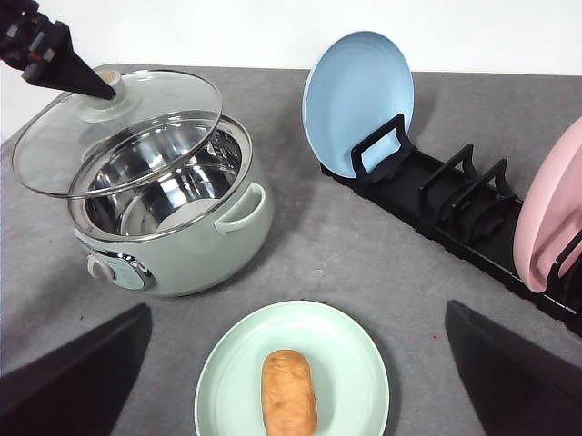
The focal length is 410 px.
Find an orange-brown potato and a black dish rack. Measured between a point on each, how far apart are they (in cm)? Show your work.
Orange-brown potato: at (289, 411), depth ≈ 38.5 cm
Black dish rack: at (437, 193), depth ≈ 57.3 cm
Offset across the image ≈ 29.4 cm
Depth offset = 57.3 − 38.5 = 18.8 cm
Total distance = √(offset across the image² + depth offset²) = √(29.4² + 18.8²) = 34.9 cm
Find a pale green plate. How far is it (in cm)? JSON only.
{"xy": [348, 372], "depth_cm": 44.1}
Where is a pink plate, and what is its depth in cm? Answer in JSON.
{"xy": [555, 186], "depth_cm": 34.5}
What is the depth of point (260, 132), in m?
0.759
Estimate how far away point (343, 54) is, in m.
0.554
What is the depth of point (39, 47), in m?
0.402
